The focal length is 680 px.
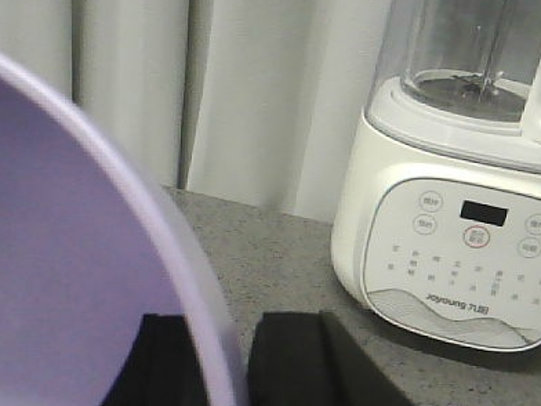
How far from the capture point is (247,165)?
0.727 meters

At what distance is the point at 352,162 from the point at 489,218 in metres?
0.120

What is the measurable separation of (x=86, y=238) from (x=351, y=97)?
0.551 m

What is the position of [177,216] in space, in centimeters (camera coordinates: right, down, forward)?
(-1.3, 0.2, 9.4)

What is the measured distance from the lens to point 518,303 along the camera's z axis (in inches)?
20.12

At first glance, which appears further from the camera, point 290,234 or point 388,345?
point 290,234

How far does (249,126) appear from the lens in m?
0.708

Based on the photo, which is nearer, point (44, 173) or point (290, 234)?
point (44, 173)

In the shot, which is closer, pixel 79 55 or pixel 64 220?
pixel 64 220

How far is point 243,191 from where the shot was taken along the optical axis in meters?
0.741

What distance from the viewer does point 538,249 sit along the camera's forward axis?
494 mm

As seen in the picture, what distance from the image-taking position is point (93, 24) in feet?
2.377

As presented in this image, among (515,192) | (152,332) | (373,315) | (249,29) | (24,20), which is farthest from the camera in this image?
(24,20)

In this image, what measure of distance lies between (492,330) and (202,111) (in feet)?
1.160

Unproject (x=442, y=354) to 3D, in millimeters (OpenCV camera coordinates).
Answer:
(134, 119, 553)

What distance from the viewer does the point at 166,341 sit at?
0.338 feet

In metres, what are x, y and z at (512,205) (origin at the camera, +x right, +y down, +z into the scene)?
(0.167, 0.001, 0.484)

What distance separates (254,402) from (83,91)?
2.336 feet

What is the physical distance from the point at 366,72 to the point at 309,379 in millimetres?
580

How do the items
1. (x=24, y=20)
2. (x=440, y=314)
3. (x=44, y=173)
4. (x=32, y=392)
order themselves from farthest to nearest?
(x=24, y=20)
(x=440, y=314)
(x=32, y=392)
(x=44, y=173)

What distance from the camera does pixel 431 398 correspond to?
50.7 centimetres

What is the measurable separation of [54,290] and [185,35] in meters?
0.579

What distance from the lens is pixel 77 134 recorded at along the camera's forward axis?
94mm
